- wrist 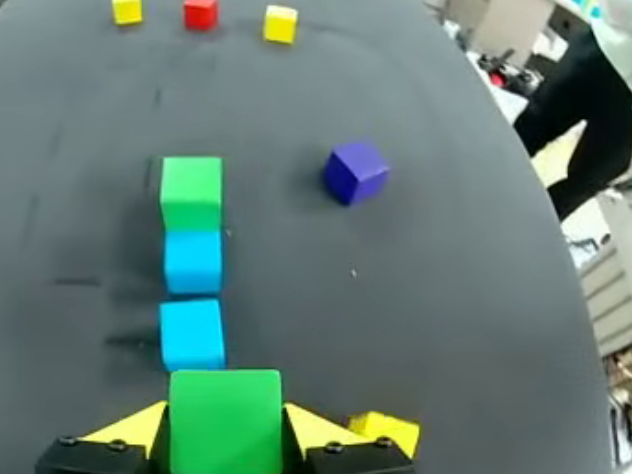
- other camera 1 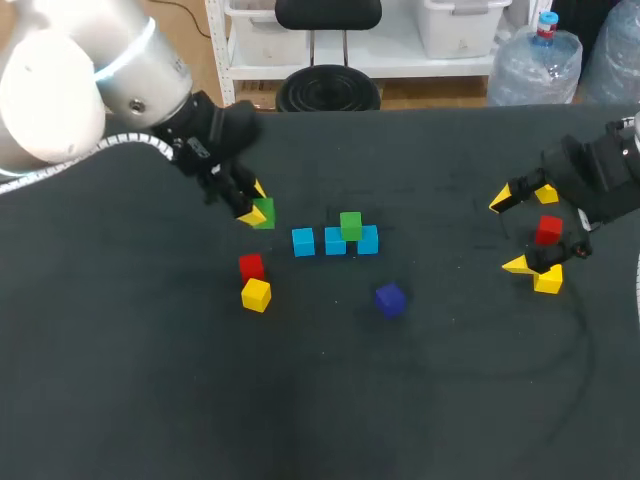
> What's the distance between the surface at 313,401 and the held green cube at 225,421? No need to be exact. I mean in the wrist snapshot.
Roughly 122 mm.
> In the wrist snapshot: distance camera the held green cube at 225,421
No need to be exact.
Roughly 89 mm.
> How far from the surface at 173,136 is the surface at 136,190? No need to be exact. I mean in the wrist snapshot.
Roughly 59 mm.
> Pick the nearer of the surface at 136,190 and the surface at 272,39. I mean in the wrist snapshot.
The surface at 136,190.
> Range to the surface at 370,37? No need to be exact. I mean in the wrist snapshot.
Roughly 439 mm.
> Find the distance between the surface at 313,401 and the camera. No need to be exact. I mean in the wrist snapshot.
Roughly 201 mm.
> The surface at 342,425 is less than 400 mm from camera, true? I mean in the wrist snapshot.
Yes.
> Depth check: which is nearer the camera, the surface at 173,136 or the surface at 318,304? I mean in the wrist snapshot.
The surface at 318,304.
